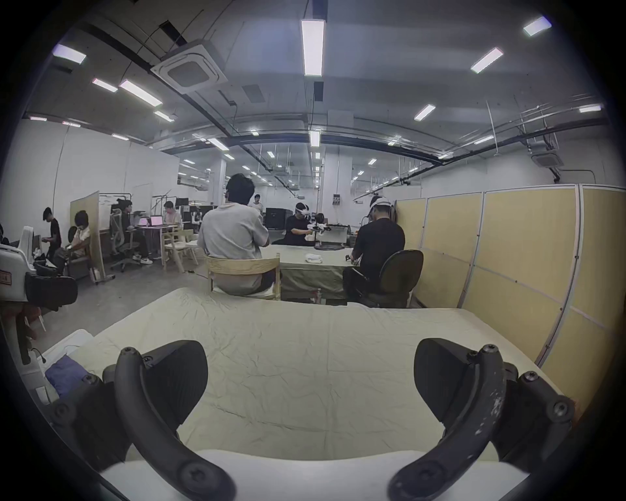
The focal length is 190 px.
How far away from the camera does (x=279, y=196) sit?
7.861 meters

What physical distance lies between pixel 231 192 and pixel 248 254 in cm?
45.7

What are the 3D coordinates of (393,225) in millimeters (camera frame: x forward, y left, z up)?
(1434, -661, 209)

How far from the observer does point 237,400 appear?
38.2 centimetres

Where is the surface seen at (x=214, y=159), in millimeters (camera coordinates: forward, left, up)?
(6903, 4435, 4088)

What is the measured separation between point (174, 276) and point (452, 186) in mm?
9488

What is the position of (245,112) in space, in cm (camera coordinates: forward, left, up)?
(564.3, 264.9, 547.9)

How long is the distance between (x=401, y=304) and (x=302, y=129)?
6313mm

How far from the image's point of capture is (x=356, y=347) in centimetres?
67.4

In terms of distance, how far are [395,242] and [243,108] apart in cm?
747.5

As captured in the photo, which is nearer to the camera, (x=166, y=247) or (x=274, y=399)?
(x=274, y=399)

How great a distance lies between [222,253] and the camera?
1.036m

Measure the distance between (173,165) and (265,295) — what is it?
257.62 inches

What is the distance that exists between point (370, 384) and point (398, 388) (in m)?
0.094

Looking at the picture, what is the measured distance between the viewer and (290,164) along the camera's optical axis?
741.9 cm

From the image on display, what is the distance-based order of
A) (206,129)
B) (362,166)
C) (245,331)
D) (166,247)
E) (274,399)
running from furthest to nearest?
(362,166)
(206,129)
(166,247)
(245,331)
(274,399)

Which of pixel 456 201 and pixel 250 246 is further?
pixel 456 201

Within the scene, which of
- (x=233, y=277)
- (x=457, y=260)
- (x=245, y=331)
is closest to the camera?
(x=245, y=331)

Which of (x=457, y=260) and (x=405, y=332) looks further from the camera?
(x=457, y=260)

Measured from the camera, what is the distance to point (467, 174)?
17.257ft

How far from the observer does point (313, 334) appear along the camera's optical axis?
75.9cm

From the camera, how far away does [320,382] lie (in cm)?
49.0

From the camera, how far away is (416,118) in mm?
5063
